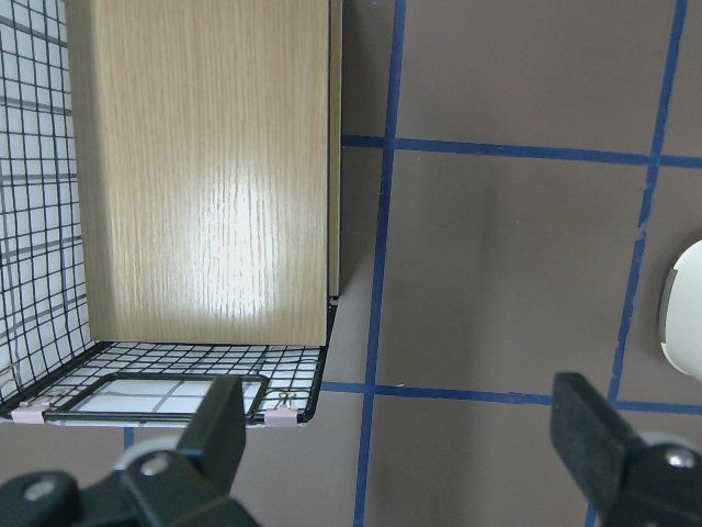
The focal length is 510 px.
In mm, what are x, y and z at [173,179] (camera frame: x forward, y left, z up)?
(401, 144, 66)

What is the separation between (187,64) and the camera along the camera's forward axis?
0.38 meters

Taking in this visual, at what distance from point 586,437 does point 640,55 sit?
17.68 inches

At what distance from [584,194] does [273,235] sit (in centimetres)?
28.5

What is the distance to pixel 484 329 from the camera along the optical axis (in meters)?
0.48

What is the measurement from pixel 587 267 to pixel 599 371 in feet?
0.34

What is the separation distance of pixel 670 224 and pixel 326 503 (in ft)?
1.39

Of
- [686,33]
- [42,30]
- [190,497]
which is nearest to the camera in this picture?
[190,497]

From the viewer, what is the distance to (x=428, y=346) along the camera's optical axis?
485 mm

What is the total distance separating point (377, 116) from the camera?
1.507ft

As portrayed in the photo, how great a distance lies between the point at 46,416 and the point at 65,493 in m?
0.28

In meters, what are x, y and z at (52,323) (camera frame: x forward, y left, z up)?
(0.404, 0.242, -0.048)

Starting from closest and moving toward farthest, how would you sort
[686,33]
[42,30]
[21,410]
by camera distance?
[21,410] → [42,30] → [686,33]

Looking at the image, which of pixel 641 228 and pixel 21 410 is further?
pixel 641 228

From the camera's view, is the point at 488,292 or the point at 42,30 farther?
the point at 488,292

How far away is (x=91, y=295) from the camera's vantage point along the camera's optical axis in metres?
0.42

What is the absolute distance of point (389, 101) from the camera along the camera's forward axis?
45.9cm

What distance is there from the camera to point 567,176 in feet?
1.53

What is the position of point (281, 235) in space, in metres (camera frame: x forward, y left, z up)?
(0.423, 0.062, 0.023)

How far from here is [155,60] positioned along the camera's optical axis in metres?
0.38

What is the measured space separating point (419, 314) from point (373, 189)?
125 millimetres

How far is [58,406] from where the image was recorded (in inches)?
13.14

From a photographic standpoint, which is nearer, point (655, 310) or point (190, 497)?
point (190, 497)
